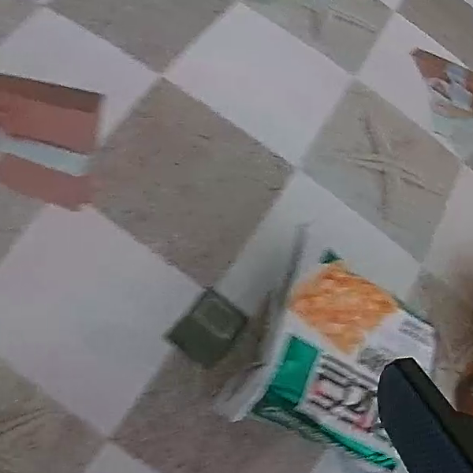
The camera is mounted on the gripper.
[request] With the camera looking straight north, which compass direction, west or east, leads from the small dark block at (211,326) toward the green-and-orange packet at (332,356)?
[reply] east
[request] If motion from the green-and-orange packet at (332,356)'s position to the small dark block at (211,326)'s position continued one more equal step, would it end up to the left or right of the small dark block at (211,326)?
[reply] left
